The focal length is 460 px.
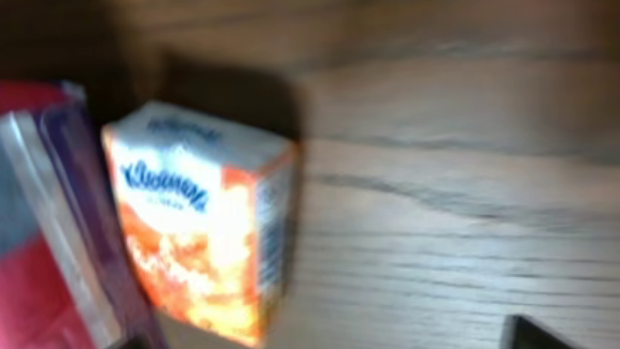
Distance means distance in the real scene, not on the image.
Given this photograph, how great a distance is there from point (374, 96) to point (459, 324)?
81 mm

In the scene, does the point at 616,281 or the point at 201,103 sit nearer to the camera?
the point at 616,281

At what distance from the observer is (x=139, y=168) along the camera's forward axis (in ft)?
0.44

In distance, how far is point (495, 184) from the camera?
126 mm

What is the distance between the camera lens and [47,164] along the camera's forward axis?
13.3 centimetres

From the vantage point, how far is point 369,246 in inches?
5.95

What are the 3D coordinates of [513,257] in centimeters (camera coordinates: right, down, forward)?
(6.0, 2.5, 13.3)

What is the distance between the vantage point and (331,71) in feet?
0.43

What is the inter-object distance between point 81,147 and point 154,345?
7.6 cm

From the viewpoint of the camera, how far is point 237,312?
0.500ft

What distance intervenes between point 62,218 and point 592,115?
14.7 cm

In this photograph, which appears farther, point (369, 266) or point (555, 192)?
point (369, 266)

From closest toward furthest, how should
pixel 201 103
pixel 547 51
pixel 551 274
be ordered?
pixel 547 51 < pixel 551 274 < pixel 201 103

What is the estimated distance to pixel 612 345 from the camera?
0.13m

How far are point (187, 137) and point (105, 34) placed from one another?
0.174ft

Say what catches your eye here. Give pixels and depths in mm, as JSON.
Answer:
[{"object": "tissue pack", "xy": [205, 219], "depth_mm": 135}]

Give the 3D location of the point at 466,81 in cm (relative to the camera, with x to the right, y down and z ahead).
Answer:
(4.0, -2.4, 11.8)

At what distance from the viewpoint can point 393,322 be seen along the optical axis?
6.35 inches
